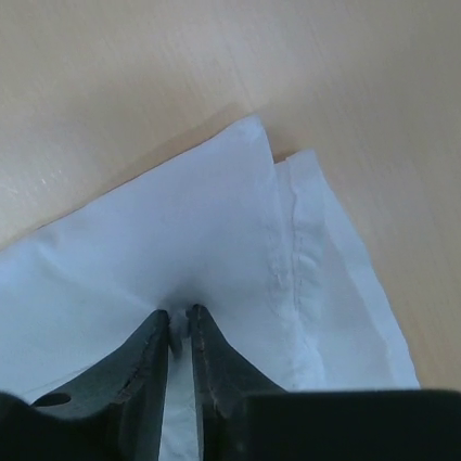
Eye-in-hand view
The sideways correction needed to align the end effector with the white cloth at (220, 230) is 0.5 inches to the right.
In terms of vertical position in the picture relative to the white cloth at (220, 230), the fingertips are further down.
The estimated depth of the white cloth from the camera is 5.3 inches.
